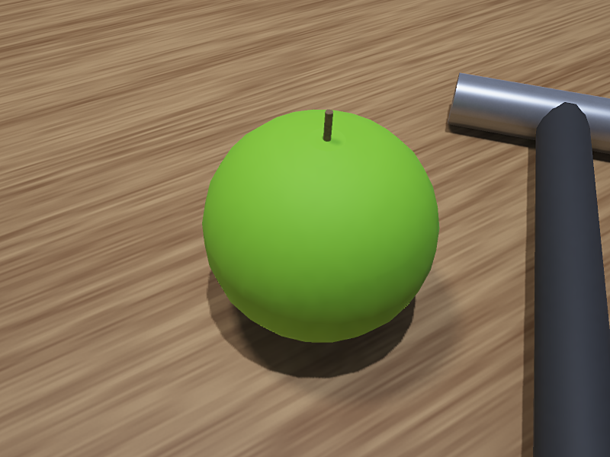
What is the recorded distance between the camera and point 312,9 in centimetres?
41.4

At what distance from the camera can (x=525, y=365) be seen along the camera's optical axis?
22.3 centimetres

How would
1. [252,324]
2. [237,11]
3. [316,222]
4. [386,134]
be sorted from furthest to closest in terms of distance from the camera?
1. [237,11]
2. [252,324]
3. [386,134]
4. [316,222]

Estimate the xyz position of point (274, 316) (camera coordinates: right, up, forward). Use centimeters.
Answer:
(-1.0, -2.8, 19.1)

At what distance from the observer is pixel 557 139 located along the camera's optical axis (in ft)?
0.921

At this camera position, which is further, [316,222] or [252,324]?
[252,324]

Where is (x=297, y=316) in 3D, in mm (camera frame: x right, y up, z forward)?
(-2, -27, 188)

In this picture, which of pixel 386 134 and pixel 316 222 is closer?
pixel 316 222

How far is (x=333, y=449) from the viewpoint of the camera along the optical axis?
0.650 ft

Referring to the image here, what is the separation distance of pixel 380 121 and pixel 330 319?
0.165m

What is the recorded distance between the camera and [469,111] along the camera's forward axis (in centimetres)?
30.8

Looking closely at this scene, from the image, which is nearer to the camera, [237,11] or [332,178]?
[332,178]

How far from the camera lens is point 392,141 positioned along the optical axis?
0.652 ft

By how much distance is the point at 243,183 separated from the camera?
187 mm

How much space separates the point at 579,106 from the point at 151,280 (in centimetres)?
21.8

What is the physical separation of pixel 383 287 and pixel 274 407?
5.9 cm

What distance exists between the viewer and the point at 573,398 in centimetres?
18.7

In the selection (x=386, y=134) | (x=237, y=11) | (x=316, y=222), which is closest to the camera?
(x=316, y=222)

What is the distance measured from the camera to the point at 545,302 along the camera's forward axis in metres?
0.219

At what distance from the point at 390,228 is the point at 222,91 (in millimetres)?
190

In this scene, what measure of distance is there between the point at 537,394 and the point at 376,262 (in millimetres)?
72

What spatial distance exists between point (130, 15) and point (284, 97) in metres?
0.135

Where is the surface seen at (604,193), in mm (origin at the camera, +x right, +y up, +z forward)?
(143, 17, 292)
